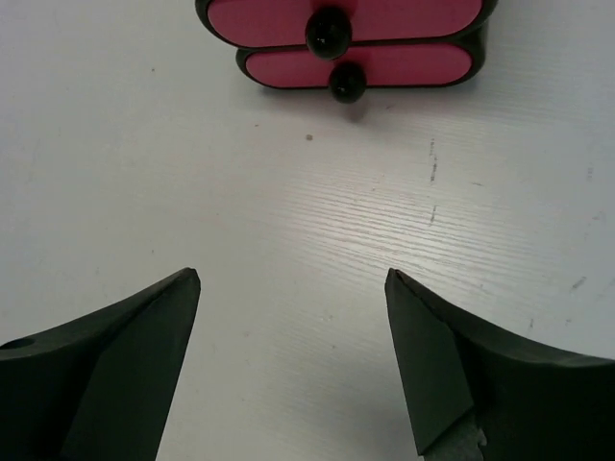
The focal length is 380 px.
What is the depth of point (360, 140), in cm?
32.2
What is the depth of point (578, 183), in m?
0.265
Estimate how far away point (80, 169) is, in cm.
41.9
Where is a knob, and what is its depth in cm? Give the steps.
Pixel: (330, 29)
Endpoints: (306, 33), (351, 33)
Apparent size = 351 - 306 = 45 px
Physical size ~ 2.9 cm
Distance from the camera = focal length * physical size / apparent size = 380 * 2.9 / 45 = 24.5 cm
